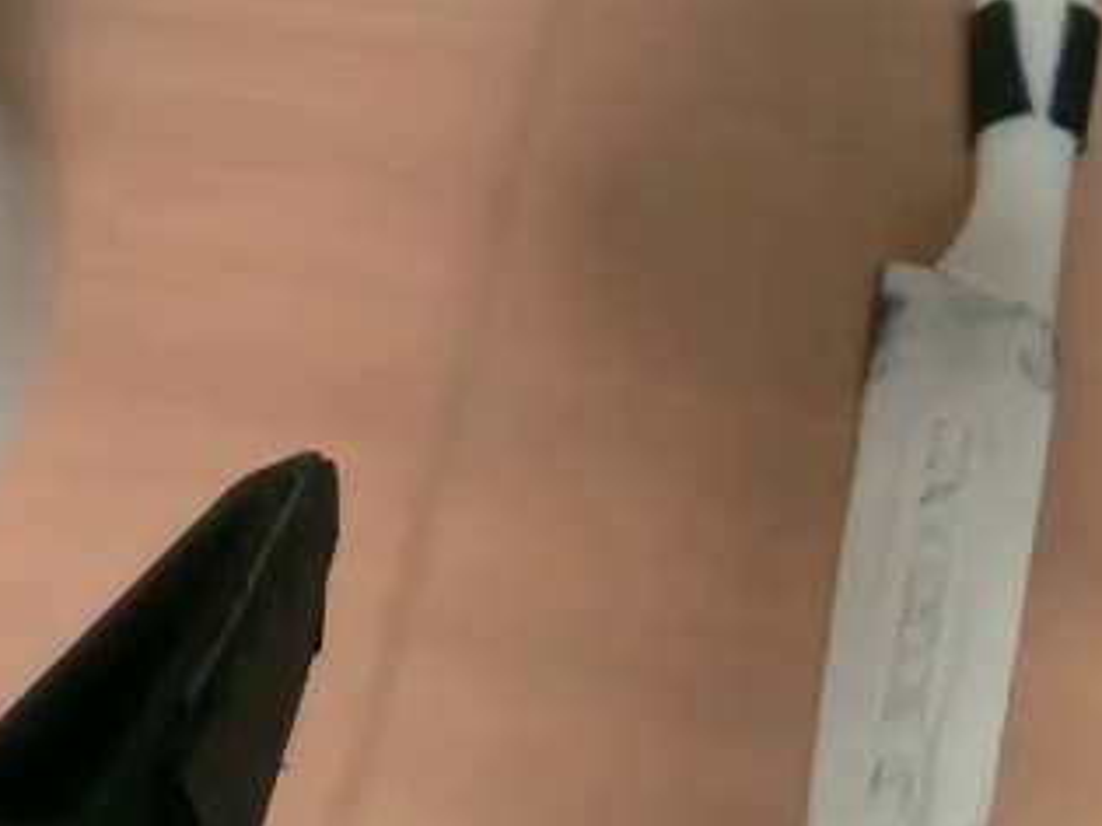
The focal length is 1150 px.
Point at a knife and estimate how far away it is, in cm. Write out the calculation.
Position in the image: (956, 411)
Endpoints: (862, 413), (1048, 440)
Span in pixels = √((1048 - 862)² + (440 - 413)²) = 188 px
Physical span ≈ 4.6 cm
Depth = focal length × physical span / span in pixels = 1150 × 4.6 / 188 = 28.1 cm
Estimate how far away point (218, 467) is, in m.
0.295
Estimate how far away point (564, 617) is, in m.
0.283
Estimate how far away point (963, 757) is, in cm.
26.4
